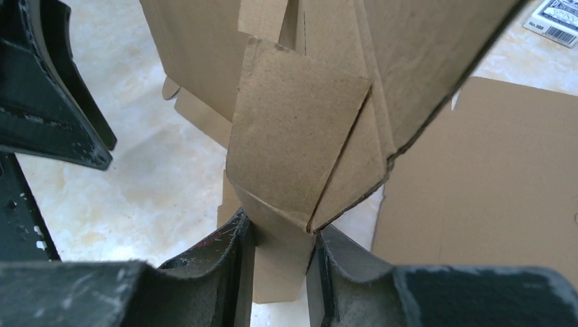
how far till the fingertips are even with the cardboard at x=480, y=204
Roughly 7.5 cm ahead of the tips.

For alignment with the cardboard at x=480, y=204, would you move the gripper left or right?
Right!

